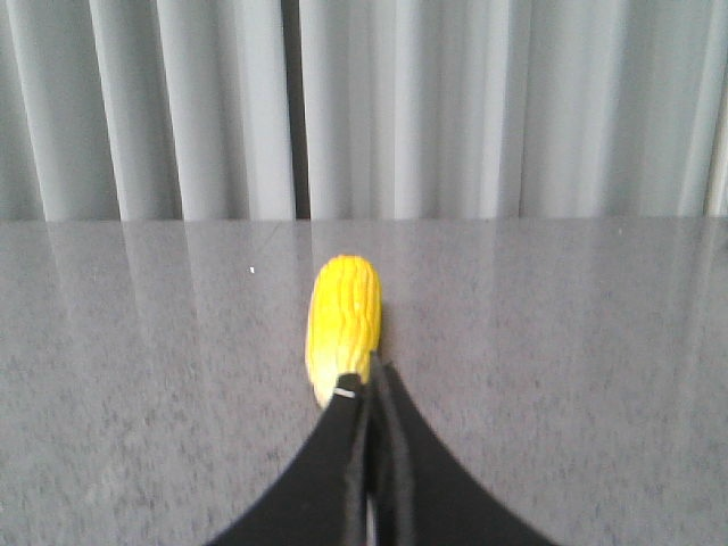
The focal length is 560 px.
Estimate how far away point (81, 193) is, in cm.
78.0
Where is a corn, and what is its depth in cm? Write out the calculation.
Pixel: (345, 312)
Edges: (307, 328), (378, 335)
Size in pixels = √((378 - 307)² + (335 - 328)²) = 71 px
True size ≈ 4.5 cm
Distance from the camera = focal length · true size / size in pixels = 560 · 4.5 / 71 = 35.5 cm
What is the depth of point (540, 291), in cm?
49.6
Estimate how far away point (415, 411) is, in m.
0.094
